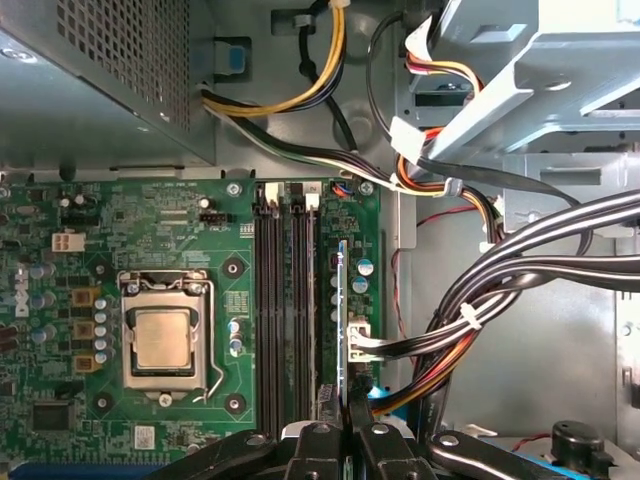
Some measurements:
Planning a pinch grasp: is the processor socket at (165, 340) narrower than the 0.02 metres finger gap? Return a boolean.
false
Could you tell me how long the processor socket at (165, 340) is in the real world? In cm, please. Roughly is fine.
7 centimetres.
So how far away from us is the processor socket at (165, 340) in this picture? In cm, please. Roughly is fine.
It's roughly 22 centimetres from the lens.
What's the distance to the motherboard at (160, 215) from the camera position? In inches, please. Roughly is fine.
Somewhere near 9 inches.
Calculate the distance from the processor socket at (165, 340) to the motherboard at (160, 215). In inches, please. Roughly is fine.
Around 3 inches.
